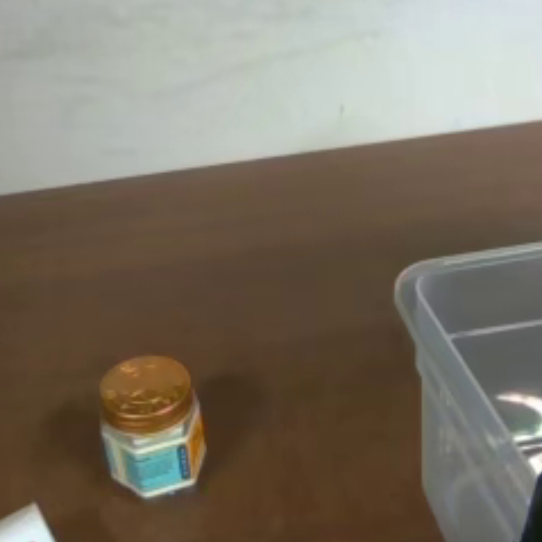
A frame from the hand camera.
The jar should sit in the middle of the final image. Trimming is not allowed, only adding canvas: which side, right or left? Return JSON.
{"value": "left"}
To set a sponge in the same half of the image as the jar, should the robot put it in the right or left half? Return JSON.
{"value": "left"}
